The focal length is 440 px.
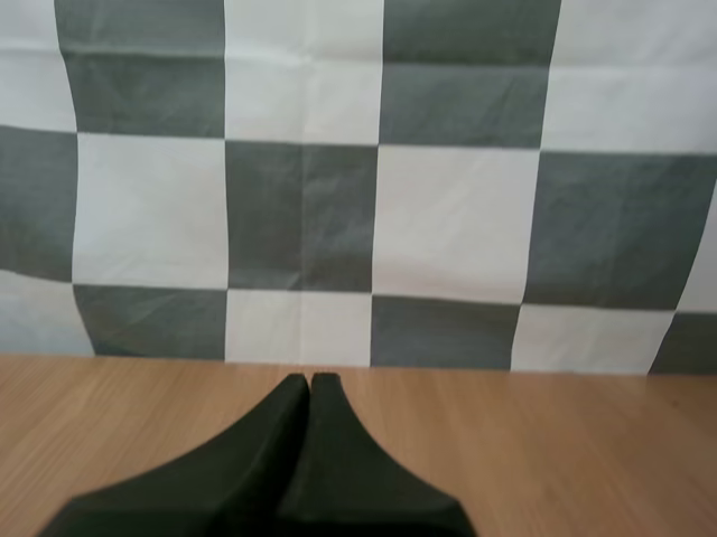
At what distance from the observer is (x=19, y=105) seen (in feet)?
1.402

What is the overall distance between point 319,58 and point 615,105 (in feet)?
0.919

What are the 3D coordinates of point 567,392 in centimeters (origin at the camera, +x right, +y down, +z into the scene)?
(21.0, 12.1, 43.9)

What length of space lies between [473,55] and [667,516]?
15.87 inches

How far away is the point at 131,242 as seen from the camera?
0.452m

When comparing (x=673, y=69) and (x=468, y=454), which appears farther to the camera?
(x=673, y=69)

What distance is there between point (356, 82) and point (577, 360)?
1.224 feet

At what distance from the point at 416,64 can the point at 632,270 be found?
0.293 meters

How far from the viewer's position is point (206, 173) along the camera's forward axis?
442mm

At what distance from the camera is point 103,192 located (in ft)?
1.458

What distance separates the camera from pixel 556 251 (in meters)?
0.432

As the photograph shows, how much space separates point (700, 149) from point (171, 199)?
509 millimetres

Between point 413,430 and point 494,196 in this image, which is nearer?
point 413,430

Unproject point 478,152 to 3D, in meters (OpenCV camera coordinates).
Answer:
(0.115, -0.117, 0.421)

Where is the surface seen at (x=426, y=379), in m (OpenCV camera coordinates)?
(0.068, 0.111, 0.450)

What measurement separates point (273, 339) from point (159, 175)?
0.207 meters

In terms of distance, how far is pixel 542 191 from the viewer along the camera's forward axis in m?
0.421

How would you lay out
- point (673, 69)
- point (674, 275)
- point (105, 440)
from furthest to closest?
point (674, 275), point (673, 69), point (105, 440)

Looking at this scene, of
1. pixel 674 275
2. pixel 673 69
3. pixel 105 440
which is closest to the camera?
pixel 105 440

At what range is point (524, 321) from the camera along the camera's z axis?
0.456m

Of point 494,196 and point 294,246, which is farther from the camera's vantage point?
point 294,246

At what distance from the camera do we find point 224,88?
1.399 ft

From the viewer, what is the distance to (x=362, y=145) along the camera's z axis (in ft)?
1.416
